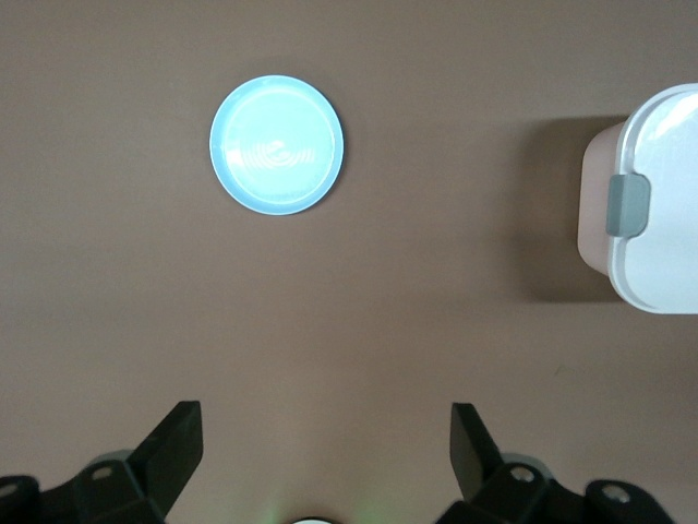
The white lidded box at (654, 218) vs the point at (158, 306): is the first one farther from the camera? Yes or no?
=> no
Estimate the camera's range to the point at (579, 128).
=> 57.0 centimetres
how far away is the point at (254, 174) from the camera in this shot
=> 59.6 centimetres
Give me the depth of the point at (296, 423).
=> 67.1 centimetres
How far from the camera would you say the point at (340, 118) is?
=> 58.2 centimetres
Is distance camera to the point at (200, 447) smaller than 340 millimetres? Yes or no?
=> yes
